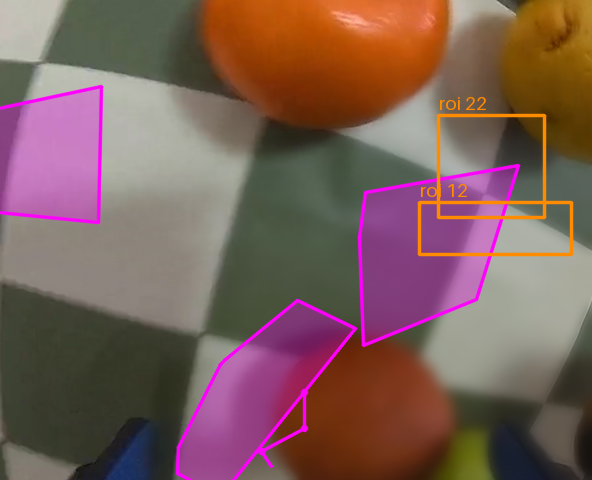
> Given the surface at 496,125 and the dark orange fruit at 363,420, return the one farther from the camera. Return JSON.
{"value": "surface at 496,125"}
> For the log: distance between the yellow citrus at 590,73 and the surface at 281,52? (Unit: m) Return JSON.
{"value_m": 0.077}
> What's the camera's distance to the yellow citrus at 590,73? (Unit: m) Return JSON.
{"value_m": 0.079}
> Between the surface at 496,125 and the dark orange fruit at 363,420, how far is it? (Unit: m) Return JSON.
{"value_m": 0.098}
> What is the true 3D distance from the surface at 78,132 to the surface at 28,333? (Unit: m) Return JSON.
{"value_m": 0.064}
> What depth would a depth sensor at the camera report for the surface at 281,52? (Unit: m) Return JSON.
{"value_m": 0.074}
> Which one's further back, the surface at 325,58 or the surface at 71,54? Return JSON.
{"value": "surface at 71,54"}
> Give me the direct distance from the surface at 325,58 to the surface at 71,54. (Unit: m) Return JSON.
{"value_m": 0.077}
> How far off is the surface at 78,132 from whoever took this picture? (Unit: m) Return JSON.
{"value_m": 0.102}
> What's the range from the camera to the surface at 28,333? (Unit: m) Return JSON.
{"value_m": 0.108}
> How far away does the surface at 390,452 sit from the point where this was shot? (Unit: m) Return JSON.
{"value_m": 0.086}
